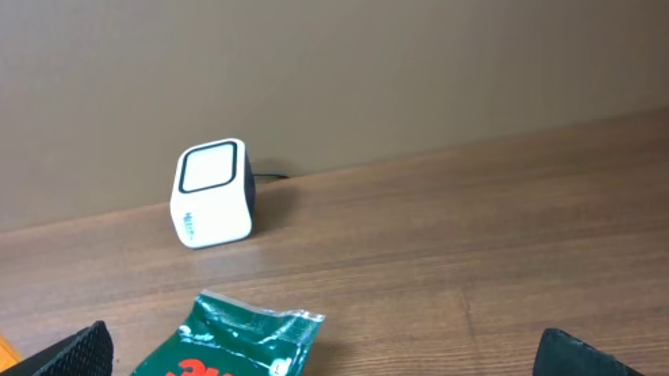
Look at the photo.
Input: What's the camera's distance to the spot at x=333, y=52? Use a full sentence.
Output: Measured from the camera, the spot at x=333, y=52 is 55.9 cm away.
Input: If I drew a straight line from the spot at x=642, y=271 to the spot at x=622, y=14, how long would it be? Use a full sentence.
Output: The 3D distance between the spot at x=642, y=271 and the spot at x=622, y=14 comes to 35.2 cm.
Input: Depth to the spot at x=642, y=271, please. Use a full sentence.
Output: The distance from the camera to the spot at x=642, y=271 comes out to 34.0 cm.
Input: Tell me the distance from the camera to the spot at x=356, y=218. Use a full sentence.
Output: Measured from the camera, the spot at x=356, y=218 is 49.9 cm away.
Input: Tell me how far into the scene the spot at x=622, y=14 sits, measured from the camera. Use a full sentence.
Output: In this image, the depth of the spot at x=622, y=14 is roughly 53.3 cm.
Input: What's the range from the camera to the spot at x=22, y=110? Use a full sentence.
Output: The distance from the camera to the spot at x=22, y=110 is 60.3 cm.
